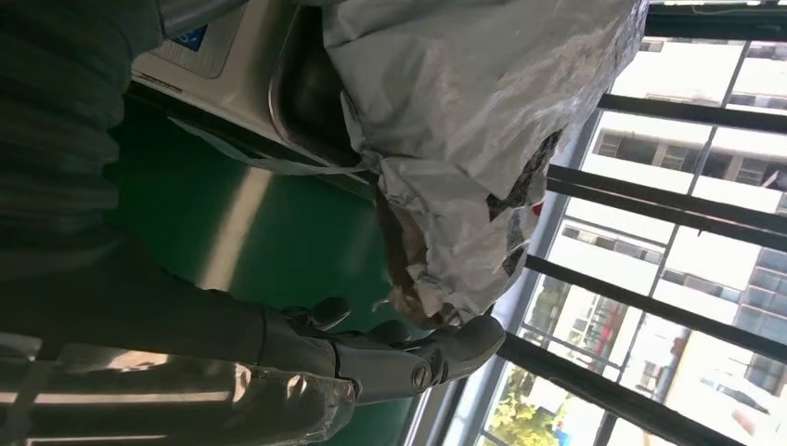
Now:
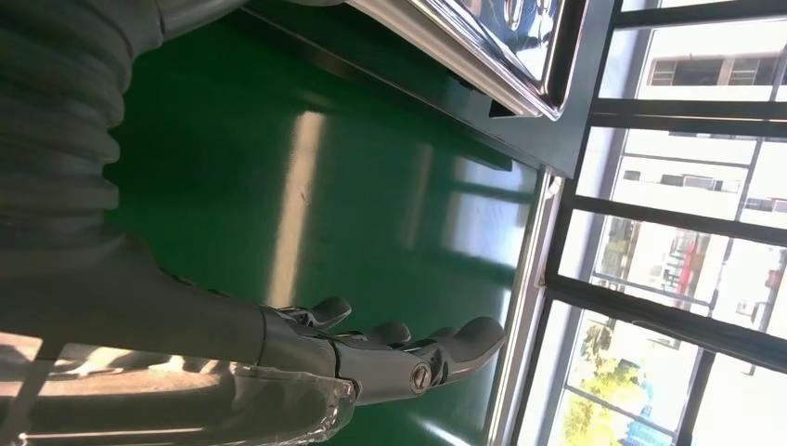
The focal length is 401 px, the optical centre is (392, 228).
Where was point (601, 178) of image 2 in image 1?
[541, 236]
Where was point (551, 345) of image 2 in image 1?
[473, 391]
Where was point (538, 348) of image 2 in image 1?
[460, 394]
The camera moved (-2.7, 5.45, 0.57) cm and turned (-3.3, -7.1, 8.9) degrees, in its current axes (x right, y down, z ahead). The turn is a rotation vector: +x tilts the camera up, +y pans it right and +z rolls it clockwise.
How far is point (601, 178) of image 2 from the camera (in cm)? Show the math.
Same point in image 1: (541, 236)
Lens distortion: small
Corrected for the turn = (541, 236) rotated by (3.3, 7.1, -8.9) degrees = (598, 184)
Parallax in y = 184 − 178 = 6 px, too small to triangulate
Estimated depth ≈ 269.8 cm
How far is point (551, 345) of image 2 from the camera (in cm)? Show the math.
Same point in image 1: (473, 391)
Lens distortion: small
Corrected for the turn = (473, 391) rotated by (3.3, 7.1, -8.9) degrees = (547, 352)
Parallax in y = 352 − 345 = 7 px, too small to triangulate
Estimated depth ≈ 271.5 cm
